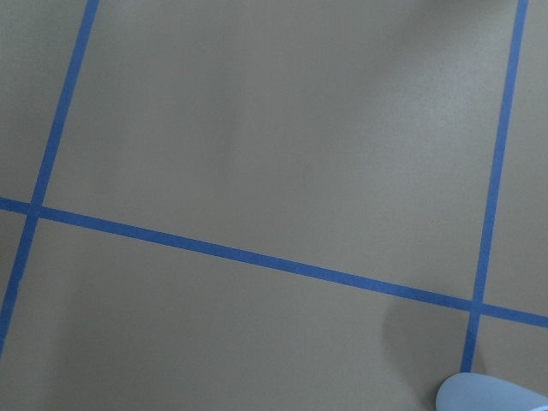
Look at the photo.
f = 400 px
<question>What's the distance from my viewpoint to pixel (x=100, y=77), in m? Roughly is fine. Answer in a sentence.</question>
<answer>Along the camera's viewing axis, pixel (x=100, y=77) is 0.36 metres out.</answer>
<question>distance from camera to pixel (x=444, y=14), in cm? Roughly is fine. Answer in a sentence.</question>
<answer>Pixel (x=444, y=14) is at a depth of 38 centimetres.</answer>
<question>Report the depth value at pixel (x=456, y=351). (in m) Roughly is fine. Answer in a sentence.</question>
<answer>The z-distance from the camera to pixel (x=456, y=351) is 0.36 metres.</answer>
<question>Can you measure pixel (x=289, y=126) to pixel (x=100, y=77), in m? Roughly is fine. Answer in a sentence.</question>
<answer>The real-world distance between pixel (x=289, y=126) and pixel (x=100, y=77) is approximately 0.17 metres.</answer>
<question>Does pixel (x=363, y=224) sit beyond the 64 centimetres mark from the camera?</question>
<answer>no</answer>
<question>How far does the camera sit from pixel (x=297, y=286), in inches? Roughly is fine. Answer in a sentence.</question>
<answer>The estimated depth of pixel (x=297, y=286) from the camera is 14 inches.</answer>
